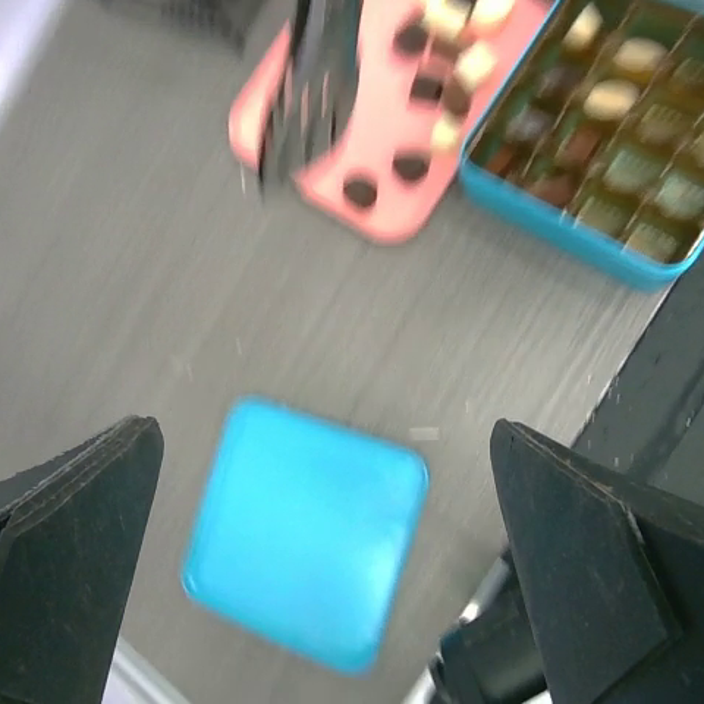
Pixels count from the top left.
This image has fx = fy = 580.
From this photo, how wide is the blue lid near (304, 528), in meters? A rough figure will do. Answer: 0.19 m or so.
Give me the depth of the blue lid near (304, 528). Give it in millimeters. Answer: It's 493 mm away.
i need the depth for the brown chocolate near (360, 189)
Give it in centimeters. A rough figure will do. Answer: Maybe 51 cm.
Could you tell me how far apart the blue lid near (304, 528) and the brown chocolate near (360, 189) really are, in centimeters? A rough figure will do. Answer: approx 30 cm
